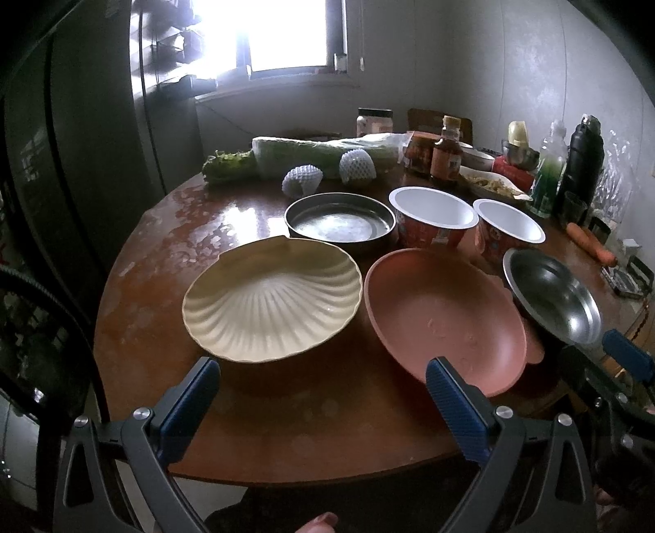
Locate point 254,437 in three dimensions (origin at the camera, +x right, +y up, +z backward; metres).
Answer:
(-0.047, -0.099, -0.140)

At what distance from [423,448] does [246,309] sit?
0.180 metres

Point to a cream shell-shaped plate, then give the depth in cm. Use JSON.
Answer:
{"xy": [272, 301], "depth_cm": 22.3}

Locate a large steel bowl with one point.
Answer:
[553, 301]

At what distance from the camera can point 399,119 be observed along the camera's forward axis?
1212mm

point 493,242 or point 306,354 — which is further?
point 493,242

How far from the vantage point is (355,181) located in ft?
1.303

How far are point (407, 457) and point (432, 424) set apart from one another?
29 millimetres

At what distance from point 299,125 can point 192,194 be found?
1040mm

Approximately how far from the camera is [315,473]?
123 millimetres

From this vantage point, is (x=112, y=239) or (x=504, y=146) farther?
(x=112, y=239)

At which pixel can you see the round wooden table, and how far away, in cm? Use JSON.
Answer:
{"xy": [172, 254], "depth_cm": 29.2}

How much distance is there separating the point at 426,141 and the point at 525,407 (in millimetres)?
507

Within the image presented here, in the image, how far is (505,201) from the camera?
384 mm

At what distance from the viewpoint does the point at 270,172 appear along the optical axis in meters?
0.447

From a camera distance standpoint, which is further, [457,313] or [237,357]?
[457,313]

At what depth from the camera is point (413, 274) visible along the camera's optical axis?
231 millimetres

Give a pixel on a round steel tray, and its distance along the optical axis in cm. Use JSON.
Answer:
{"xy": [340, 222], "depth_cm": 33.1}

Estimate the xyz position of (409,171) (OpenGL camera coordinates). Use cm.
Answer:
(19.1, 26.2, -50.9)

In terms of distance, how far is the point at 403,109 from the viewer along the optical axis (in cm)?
117.2

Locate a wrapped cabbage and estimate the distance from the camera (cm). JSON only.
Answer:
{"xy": [324, 150], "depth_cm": 40.9}

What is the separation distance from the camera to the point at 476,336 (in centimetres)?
18.6

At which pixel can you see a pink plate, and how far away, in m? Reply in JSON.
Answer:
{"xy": [444, 316], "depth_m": 0.206}
